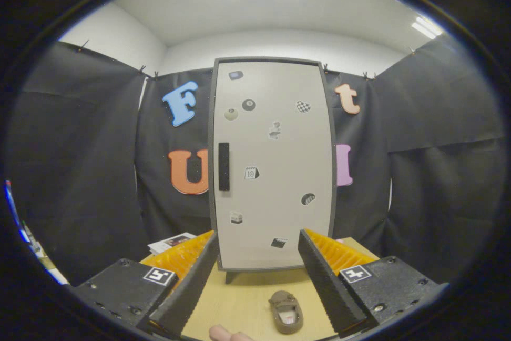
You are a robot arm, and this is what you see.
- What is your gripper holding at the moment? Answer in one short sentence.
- My gripper isn't holding anything.
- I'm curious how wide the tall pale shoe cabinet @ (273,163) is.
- 36.0 cm.
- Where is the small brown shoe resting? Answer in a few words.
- On the light wooden surface
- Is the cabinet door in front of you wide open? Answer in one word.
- No
